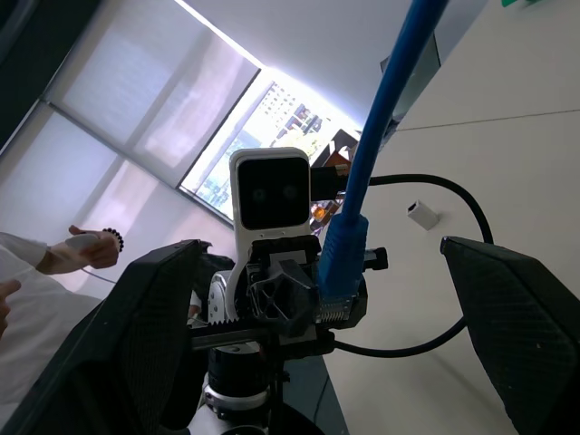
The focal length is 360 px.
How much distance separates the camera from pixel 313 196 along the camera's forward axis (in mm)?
213

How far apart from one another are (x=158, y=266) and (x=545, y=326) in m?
0.074

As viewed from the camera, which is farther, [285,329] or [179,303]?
[285,329]

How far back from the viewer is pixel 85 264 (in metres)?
1.038

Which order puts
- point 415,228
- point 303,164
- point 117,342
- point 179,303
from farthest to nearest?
point 415,228 → point 303,164 → point 179,303 → point 117,342

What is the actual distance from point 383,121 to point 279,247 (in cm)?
13.4

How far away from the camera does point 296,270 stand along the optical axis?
139 millimetres

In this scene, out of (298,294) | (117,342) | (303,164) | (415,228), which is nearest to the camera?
(117,342)

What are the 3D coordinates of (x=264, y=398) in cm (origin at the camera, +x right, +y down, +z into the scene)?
(-1.6, 13.8, 27.0)

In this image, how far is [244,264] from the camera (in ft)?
0.675

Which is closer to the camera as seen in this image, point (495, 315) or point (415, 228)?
point (495, 315)

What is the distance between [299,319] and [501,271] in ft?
0.208

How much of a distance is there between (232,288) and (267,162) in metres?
0.074

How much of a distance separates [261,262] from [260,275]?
1.3 cm

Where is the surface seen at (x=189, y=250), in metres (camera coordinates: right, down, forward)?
(-0.025, 0.009, 0.095)

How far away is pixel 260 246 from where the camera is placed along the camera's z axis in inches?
7.84

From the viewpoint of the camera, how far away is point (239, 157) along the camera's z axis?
0.197m

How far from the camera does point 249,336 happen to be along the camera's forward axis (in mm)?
178

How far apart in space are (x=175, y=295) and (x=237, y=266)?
0.126 metres

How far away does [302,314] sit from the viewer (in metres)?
0.115

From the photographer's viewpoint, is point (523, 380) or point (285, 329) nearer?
point (523, 380)

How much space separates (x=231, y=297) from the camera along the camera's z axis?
20.5cm

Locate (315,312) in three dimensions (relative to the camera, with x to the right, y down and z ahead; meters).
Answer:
(0.010, 0.031, 0.116)
